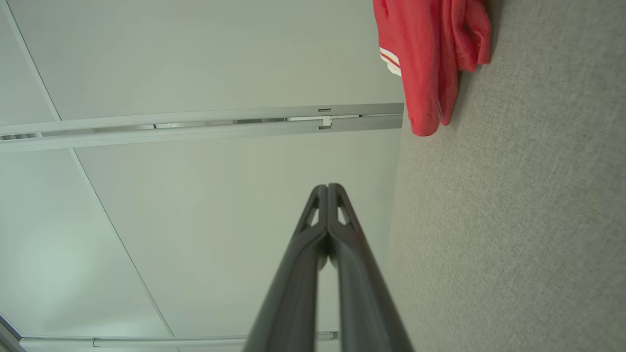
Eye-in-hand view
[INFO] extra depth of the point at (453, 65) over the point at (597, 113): 8.1 cm
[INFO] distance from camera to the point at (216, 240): 86.2 cm
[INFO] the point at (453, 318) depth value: 23.8 cm
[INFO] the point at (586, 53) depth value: 10.7 cm
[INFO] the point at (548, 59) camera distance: 12.6 cm
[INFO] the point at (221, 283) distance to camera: 95.8 cm
